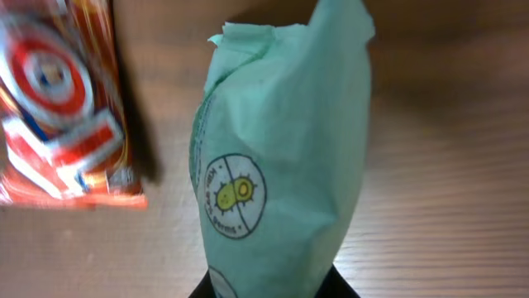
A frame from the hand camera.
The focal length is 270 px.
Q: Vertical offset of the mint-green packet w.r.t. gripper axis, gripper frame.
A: Up by 47mm
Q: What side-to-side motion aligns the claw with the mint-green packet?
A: Right by 4mm
